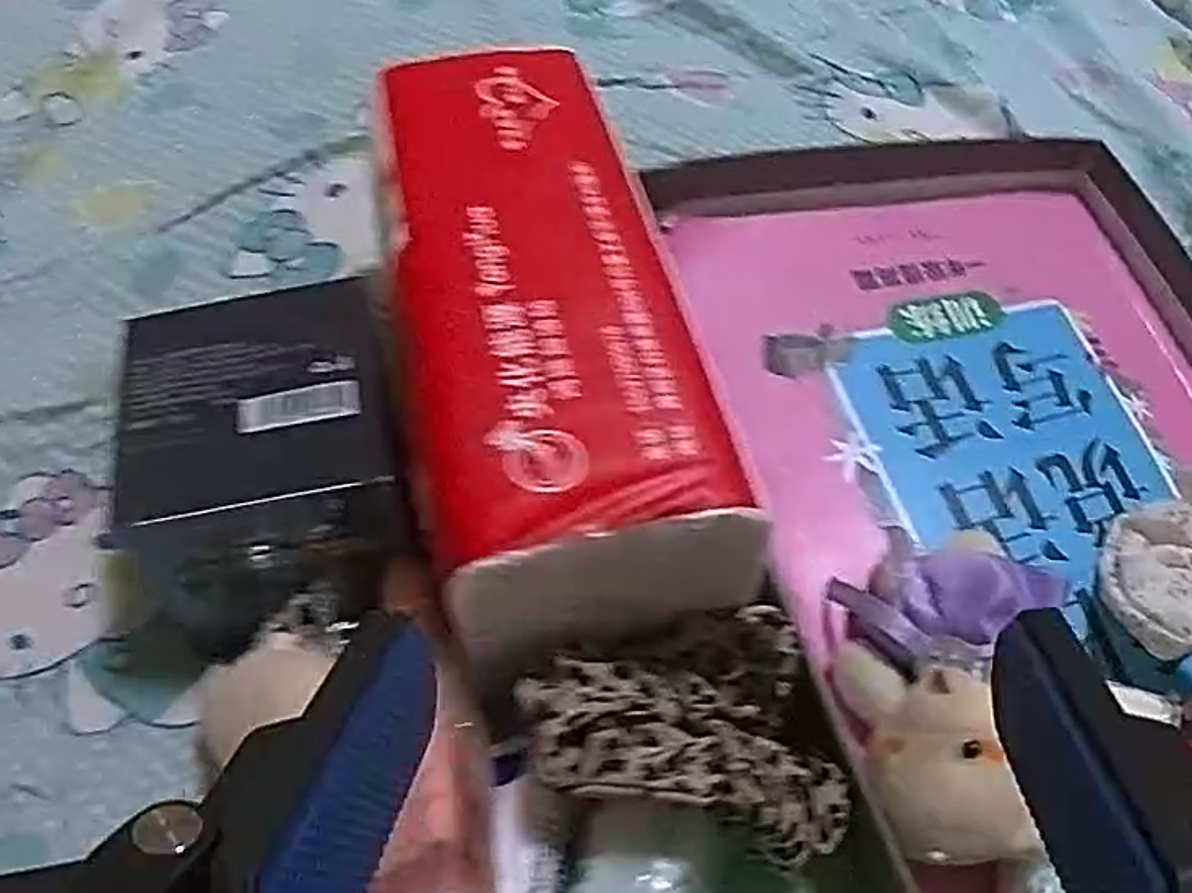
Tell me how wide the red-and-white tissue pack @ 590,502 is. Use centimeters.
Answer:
About 7.0 centimeters, judging by the image.
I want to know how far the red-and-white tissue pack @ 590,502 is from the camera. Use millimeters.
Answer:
Its depth is about 206 millimeters.
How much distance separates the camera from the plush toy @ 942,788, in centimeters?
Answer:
I'd say 22.4 centimeters.
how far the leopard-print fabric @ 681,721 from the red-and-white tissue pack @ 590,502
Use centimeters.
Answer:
Around 6.0 centimeters.
